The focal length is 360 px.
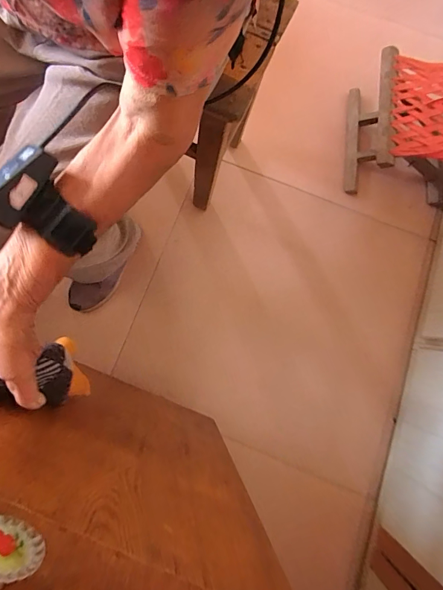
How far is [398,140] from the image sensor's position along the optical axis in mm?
756

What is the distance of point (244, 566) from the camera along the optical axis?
0.28 m

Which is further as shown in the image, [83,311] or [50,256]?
[83,311]

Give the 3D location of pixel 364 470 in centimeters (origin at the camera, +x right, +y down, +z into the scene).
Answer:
(28.7, 34.7, 87.6)

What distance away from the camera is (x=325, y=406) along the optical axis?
87.6cm

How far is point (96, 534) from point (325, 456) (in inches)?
28.15

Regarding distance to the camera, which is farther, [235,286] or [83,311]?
[235,286]

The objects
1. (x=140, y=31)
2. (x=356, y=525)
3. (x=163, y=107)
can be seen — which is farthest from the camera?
(x=356, y=525)

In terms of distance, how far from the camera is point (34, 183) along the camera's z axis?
0.858 ft

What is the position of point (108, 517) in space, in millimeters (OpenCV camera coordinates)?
(-75, 138, 256)

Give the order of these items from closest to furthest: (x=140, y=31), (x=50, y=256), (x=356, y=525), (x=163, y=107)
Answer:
(x=140, y=31) < (x=163, y=107) < (x=50, y=256) < (x=356, y=525)

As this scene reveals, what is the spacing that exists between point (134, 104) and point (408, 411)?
2.743 ft

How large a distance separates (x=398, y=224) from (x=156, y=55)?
33.44 inches

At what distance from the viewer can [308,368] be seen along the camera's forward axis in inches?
34.76

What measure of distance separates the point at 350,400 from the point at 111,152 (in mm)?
775

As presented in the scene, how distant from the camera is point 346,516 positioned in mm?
850

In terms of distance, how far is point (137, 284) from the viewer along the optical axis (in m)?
0.85

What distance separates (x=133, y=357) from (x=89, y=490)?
56.1 centimetres

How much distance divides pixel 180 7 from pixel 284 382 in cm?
79.2

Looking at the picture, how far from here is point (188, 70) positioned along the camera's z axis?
220 millimetres

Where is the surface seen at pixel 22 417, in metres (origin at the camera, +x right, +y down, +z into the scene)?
(-0.188, 0.110, 0.347)

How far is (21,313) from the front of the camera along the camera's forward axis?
28.9 centimetres
